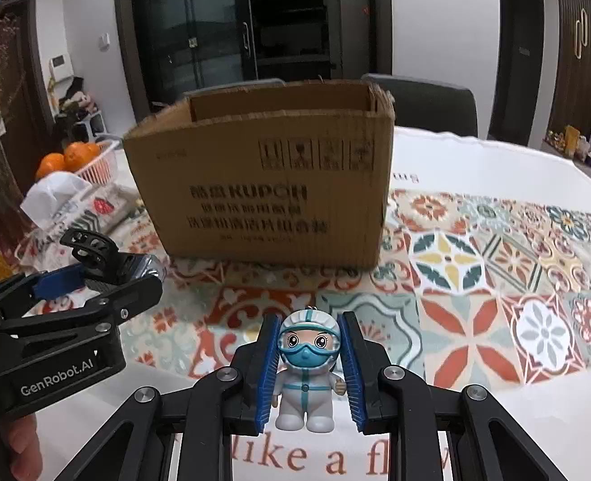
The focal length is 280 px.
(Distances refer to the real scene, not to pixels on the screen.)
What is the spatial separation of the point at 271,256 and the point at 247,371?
0.189 metres

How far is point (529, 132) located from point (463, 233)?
9.526 ft

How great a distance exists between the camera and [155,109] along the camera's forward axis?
1536mm

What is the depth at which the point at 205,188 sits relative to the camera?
0.224 metres

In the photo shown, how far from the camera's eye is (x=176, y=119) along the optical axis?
28.5 centimetres

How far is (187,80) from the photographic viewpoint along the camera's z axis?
1401 millimetres

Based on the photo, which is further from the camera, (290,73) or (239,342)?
(290,73)

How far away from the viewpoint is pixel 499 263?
245mm

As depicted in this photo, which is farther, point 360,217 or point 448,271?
point 448,271

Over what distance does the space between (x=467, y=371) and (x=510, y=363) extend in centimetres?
4.5

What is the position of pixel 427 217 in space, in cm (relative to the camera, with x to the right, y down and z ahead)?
(16.2, -2.9, 31.6)

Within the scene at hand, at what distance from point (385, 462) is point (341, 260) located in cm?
17.7

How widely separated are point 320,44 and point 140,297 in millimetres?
3442

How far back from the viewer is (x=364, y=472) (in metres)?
0.125

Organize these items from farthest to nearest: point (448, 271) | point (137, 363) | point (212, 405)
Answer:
point (448, 271) > point (137, 363) > point (212, 405)

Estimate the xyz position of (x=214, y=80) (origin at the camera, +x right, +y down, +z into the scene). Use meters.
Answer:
(-0.483, -0.942, 1.392)

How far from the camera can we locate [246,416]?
0.063m

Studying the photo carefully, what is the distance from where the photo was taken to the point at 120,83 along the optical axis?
1309 millimetres

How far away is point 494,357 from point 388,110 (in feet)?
0.687

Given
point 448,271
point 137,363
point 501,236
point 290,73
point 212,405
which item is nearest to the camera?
point 212,405

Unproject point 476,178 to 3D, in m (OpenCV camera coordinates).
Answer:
(0.303, -0.109, 0.389)

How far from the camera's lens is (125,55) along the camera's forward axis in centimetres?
118.4

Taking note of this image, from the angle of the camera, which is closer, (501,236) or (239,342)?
(239,342)
